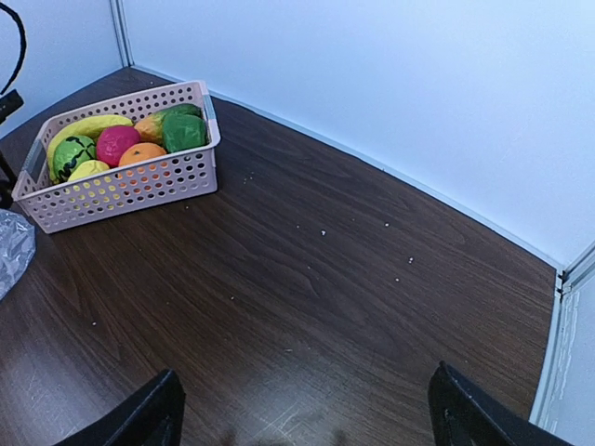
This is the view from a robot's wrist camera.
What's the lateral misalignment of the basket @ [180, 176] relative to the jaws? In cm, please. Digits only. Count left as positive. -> +15.6
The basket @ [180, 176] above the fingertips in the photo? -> yes
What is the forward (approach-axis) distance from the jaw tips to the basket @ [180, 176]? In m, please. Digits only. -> 0.303
